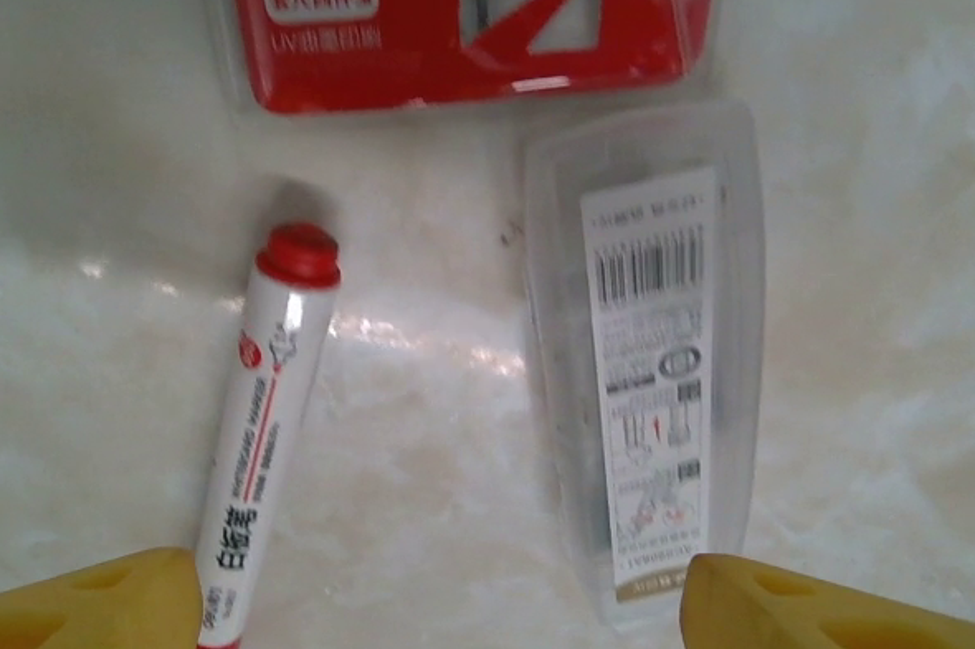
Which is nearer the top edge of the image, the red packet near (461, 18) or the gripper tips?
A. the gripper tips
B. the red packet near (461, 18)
B
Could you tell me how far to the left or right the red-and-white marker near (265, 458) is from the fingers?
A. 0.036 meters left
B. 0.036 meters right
A
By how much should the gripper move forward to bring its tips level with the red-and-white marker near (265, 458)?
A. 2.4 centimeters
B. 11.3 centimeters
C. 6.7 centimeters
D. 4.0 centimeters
D
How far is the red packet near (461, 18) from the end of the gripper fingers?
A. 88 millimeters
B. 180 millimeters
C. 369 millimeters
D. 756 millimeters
A
